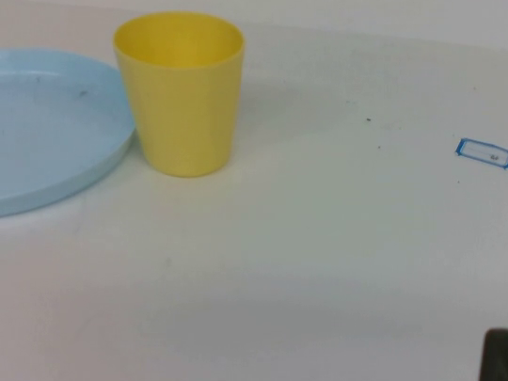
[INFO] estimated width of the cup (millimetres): 68
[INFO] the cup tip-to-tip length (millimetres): 108
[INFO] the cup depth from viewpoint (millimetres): 326
